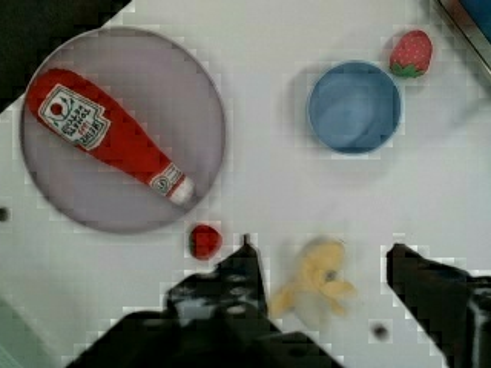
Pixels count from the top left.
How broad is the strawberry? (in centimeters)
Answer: approximately 4.7 centimetres
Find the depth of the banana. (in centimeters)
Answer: approximately 59.5 centimetres
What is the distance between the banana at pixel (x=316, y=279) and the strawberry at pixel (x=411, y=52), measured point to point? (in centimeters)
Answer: approximately 29.9 centimetres
